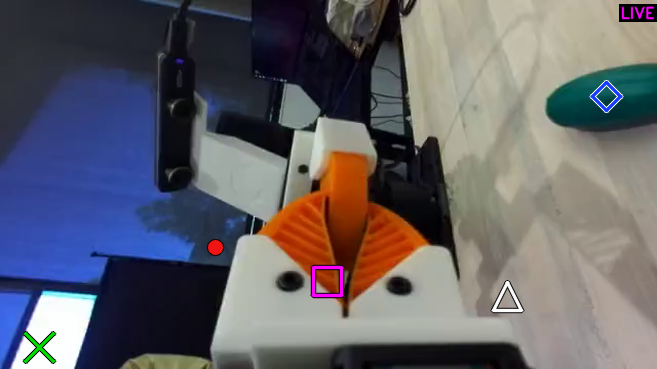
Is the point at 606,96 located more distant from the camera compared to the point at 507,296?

nope

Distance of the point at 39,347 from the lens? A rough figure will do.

approx. 1894 mm

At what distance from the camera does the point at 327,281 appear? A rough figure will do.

approx. 148 mm

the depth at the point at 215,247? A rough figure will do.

approx. 2262 mm

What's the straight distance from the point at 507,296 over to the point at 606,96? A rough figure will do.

approx. 178 mm

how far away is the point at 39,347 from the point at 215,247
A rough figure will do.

approx. 960 mm

